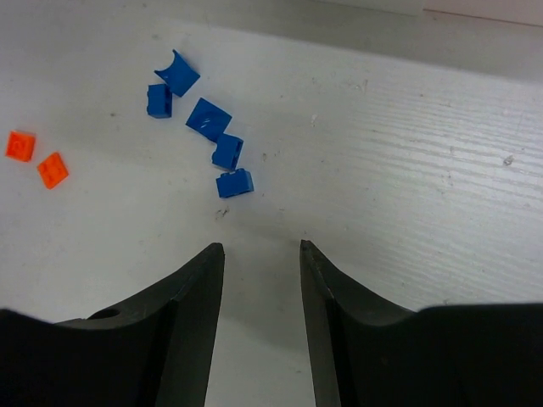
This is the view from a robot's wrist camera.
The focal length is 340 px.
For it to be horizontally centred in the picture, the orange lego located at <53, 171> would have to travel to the right.
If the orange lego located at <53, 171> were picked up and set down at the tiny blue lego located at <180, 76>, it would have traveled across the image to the right.
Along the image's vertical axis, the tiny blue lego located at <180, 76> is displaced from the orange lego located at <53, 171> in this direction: up.
